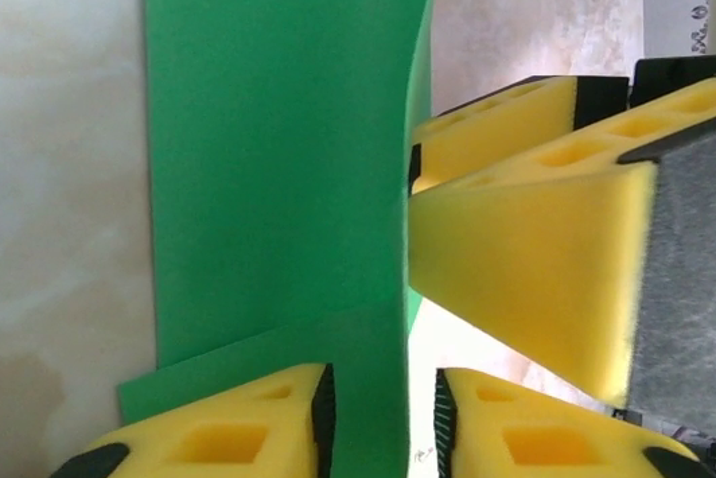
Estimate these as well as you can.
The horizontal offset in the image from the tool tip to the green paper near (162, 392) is 4 cm left.
